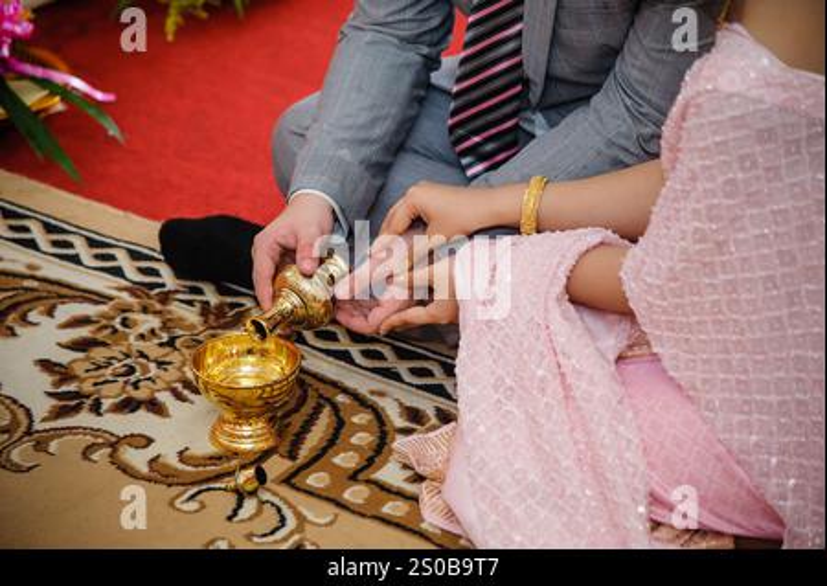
(1) Seen from the camera, which is farther off, the gold bangle or the black sock?
Solution: the black sock
(2) How far does the pink lace dress lie from the point of view of this shot?
Solution: 1.34 meters
(3) Does the camera see the point at (453, 197) at a greater distance than the point at (657, 421)? (Y/N)
Solution: Y
(4) From the camera's point of view, is the point at (331, 458) more than 1 meter away? (Y/N)
Solution: Y
(5) From where this photo was taken, how far away is the point at (811, 142)?
Solution: 1.27 meters
